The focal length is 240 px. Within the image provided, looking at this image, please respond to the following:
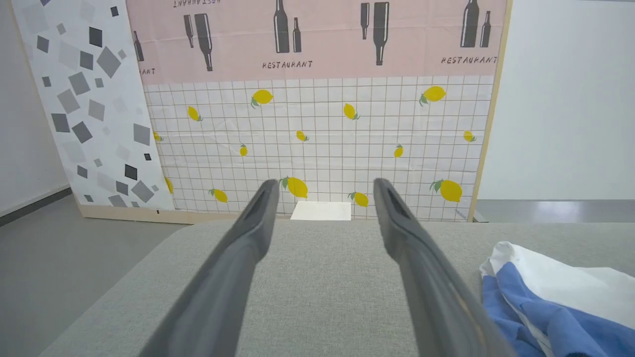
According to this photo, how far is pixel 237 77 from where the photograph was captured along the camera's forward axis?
2.879ft

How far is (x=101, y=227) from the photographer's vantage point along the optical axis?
1.168m

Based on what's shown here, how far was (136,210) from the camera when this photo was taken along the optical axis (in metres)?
1.162

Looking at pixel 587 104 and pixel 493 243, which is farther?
pixel 587 104

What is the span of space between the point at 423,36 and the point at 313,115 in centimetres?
43.7

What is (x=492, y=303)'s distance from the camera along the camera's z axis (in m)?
0.261

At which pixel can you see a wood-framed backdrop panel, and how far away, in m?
(322, 129), 0.907 m

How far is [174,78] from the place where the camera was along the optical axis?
905 millimetres

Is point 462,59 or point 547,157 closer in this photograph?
point 462,59

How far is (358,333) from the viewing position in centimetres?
24.4

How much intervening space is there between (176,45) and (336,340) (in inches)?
39.96

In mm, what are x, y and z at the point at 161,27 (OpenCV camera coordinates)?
(-540, -501, 844)

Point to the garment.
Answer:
[545, 297]

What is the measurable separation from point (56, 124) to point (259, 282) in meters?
1.344

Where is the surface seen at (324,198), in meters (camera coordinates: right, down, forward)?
(0.036, 0.119, 1.005)

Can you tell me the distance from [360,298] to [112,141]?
4.012 feet

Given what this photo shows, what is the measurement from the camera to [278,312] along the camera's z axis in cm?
27.5

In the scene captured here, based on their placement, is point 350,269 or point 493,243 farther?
point 493,243

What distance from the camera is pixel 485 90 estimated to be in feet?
2.601
